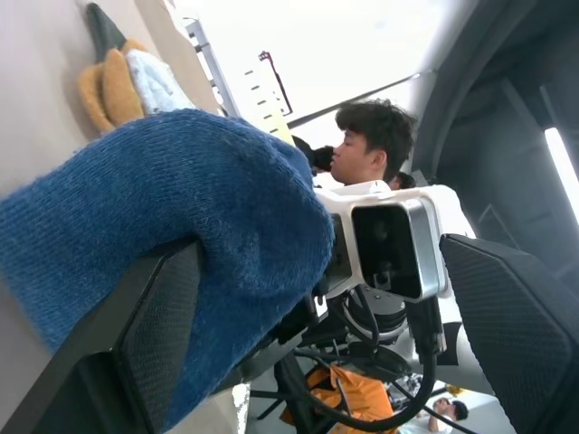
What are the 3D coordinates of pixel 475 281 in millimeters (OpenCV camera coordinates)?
(43, 15, 84)

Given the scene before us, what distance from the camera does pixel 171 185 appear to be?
0.092 metres

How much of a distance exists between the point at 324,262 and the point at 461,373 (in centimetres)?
28.3

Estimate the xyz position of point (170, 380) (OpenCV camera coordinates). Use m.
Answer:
(-0.026, 0.035, 0.075)

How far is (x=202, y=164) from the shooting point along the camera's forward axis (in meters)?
0.092

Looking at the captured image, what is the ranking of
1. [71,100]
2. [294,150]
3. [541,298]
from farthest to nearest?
[71,100] → [294,150] → [541,298]

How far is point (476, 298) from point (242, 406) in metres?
0.203

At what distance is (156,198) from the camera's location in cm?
9.3

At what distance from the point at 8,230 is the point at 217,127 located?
0.057 metres

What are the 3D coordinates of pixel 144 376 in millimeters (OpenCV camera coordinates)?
(-27, 29, 63)

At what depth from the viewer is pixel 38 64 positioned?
0.172 meters

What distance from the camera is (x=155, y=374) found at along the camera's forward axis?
6.7 centimetres

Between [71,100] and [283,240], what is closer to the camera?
[283,240]

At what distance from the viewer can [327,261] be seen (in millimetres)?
114

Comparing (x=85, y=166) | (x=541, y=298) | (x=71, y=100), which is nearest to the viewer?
(x=541, y=298)

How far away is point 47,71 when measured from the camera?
17.7 cm

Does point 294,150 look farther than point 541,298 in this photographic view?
Yes

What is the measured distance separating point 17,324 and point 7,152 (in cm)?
7.0

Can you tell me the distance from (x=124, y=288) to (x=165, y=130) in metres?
0.042

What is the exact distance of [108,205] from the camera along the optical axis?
0.298ft

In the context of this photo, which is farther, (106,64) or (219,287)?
(106,64)

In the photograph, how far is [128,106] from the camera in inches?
8.29

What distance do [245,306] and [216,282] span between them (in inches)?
0.50
